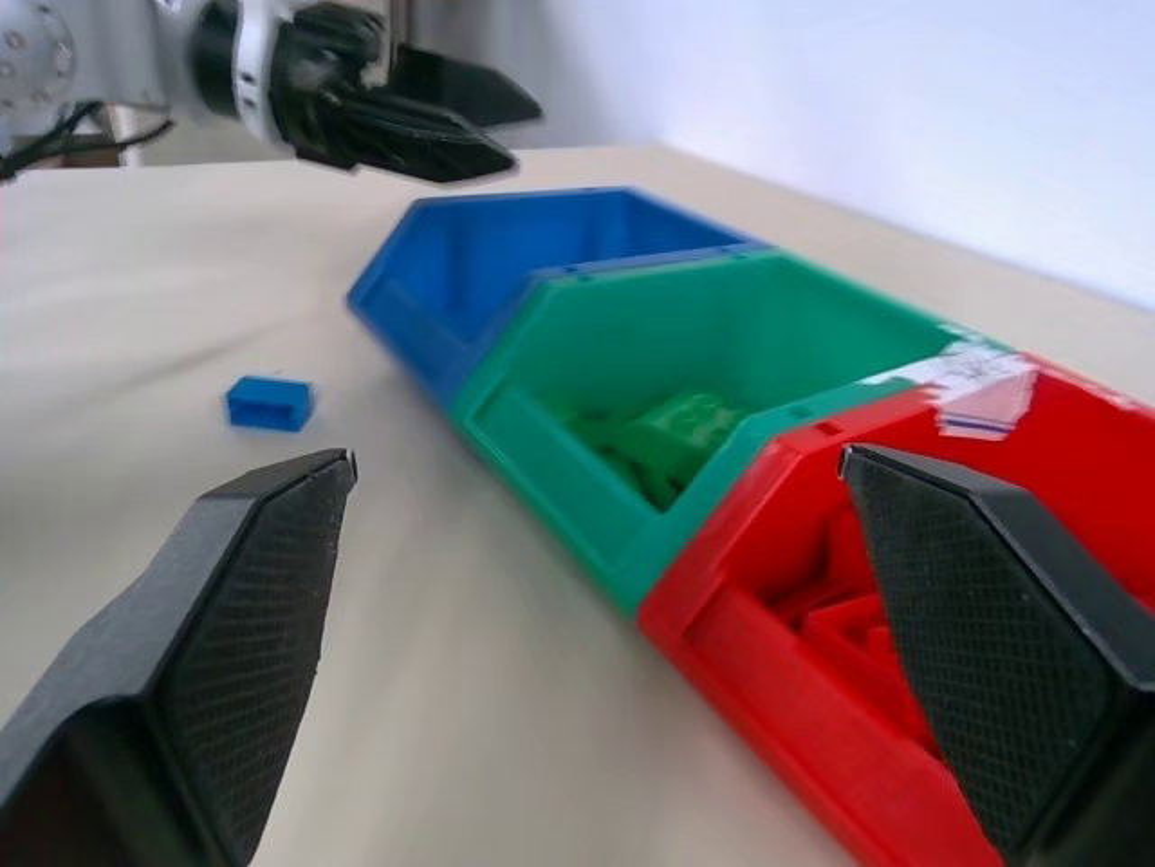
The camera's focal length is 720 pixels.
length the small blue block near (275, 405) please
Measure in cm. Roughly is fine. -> Approx. 4 centimetres
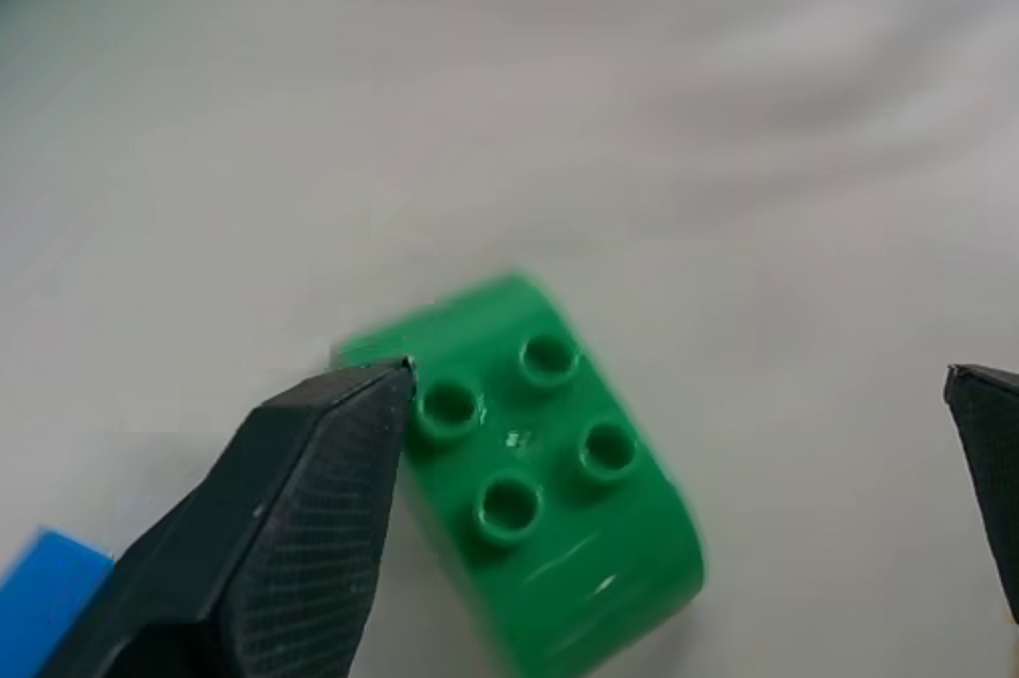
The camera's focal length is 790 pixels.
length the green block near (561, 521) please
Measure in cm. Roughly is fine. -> Approx. 6 centimetres
